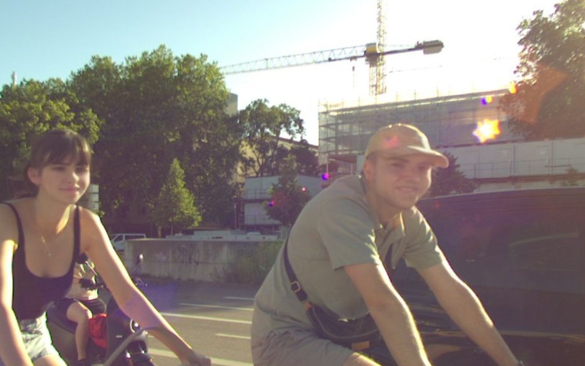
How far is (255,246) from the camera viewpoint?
1.89 meters

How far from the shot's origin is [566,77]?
5584 cm

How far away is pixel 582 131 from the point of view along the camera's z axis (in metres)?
55.1

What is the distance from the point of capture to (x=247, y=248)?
1980 mm

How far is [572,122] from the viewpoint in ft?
180
